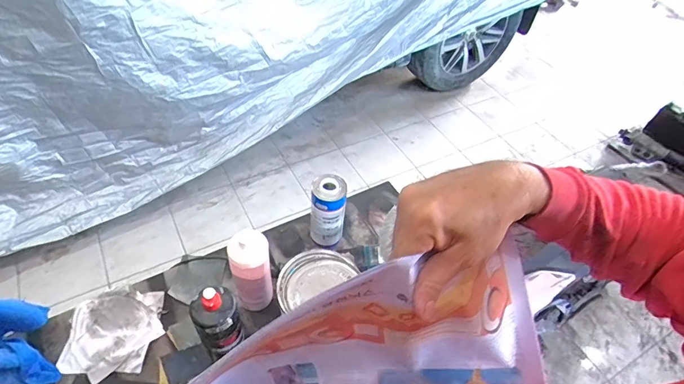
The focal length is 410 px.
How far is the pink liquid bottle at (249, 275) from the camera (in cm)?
88.9
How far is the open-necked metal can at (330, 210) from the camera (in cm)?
101.2
